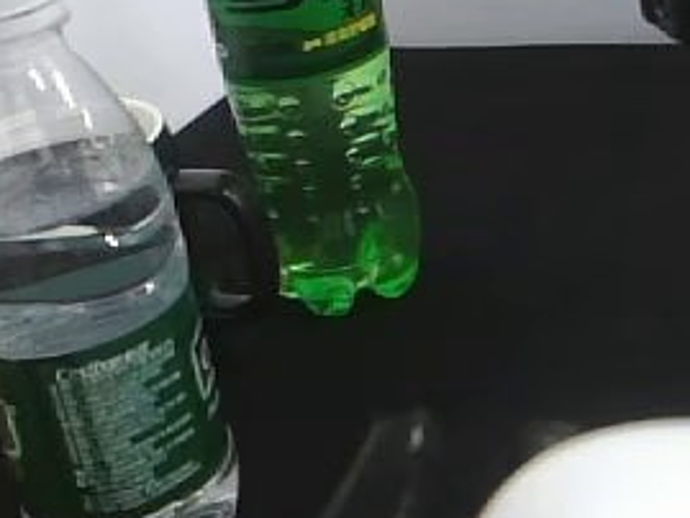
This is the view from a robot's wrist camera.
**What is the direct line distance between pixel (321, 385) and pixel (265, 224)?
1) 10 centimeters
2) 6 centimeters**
2

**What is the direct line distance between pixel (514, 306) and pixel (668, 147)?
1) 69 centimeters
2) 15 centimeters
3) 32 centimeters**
2

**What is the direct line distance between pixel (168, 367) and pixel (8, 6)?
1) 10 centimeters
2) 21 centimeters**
1

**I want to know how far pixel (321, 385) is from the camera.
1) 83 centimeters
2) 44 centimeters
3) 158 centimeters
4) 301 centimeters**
2

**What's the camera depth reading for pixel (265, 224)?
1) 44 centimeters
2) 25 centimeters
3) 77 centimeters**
1

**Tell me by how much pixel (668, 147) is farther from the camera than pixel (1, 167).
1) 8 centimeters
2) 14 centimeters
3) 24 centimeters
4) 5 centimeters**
3

